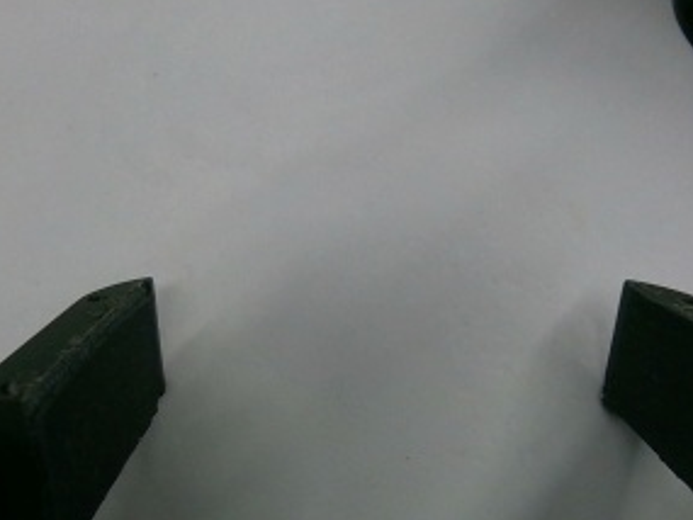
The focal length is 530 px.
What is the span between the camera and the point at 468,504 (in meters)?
0.093

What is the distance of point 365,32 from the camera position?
0.152m

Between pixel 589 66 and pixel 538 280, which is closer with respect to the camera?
pixel 538 280

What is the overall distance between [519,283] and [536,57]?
0.071m

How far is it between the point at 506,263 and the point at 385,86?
59 millimetres

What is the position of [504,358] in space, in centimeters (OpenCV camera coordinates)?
(3.2, 2.0, 10.6)

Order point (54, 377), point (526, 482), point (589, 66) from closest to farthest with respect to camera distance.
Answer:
point (54, 377)
point (526, 482)
point (589, 66)

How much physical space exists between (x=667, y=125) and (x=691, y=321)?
0.085 meters

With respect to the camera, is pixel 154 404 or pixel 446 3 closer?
pixel 154 404

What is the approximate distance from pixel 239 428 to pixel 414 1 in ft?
0.430

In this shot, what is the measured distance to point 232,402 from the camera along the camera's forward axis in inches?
3.98

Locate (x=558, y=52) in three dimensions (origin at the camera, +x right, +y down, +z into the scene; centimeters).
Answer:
(5.9, -5.8, 14.8)

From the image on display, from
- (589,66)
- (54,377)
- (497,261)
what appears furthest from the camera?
(589,66)

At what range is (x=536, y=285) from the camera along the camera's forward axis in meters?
0.114

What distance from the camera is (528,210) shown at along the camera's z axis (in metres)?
0.123

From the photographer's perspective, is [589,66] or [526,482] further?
[589,66]

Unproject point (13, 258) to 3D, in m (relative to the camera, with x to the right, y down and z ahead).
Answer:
(-0.074, 0.000, 0.115)

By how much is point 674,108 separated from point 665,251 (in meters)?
0.045

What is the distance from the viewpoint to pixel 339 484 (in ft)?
0.309

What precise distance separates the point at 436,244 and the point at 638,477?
0.059 metres

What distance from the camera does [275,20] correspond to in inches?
6.07

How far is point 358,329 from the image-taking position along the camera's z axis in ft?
0.356

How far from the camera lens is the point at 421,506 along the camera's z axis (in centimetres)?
9.3
